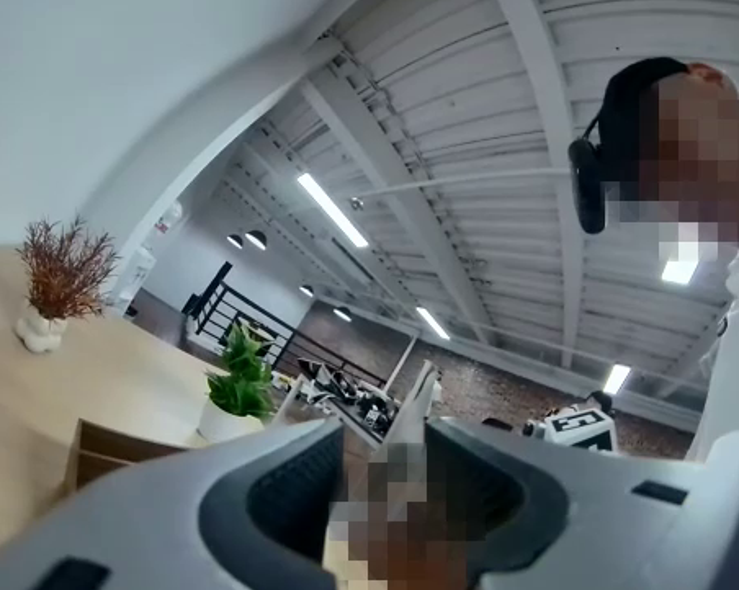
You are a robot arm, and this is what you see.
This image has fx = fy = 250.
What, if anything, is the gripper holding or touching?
A pixelated area covers part of the space between the jaws, so it cannot be determined with certainty whether the gripper is holding or touching anything.
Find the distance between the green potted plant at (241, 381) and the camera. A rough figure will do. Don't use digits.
fifty-one centimetres
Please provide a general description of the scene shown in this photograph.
The photograph shows a tilted, wide-angle view of an indoor space with a white beamed ceiling, bright strip lights and a brick wall in the background. A light wooden surface on the left holds a green plant in a white pot and a reddish-brown plant in a small white vase. A person wearing a dark cap and headphones, with the face pixelated, appears at the upper right, and grey and black gripper parts fill the lower edge.
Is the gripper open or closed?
The gripper appears to be open, with a visible gap between its jaws.
